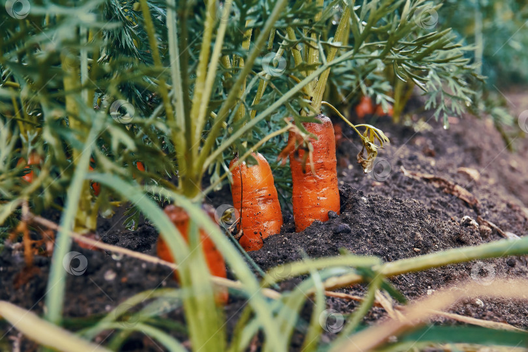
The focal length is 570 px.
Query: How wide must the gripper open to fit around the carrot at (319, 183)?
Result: roughly 35mm
